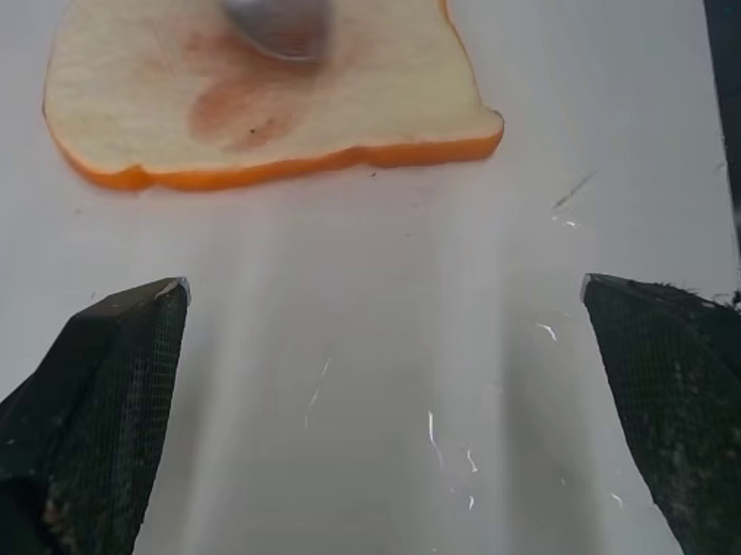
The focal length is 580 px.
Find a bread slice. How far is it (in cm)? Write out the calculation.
Pixel: (158, 98)
Opposite edges: (45, 96), (457, 37)
Span in the image = √((457 − 45)² + (96 − 37)²) = 416 px
True span ≈ 13.1 cm
Distance from the camera = focal length × true span / span in the image = 580 × 13.1 / 416 = 18.3 cm
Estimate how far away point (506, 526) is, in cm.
12.1
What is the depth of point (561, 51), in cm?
18.6
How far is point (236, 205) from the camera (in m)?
0.168
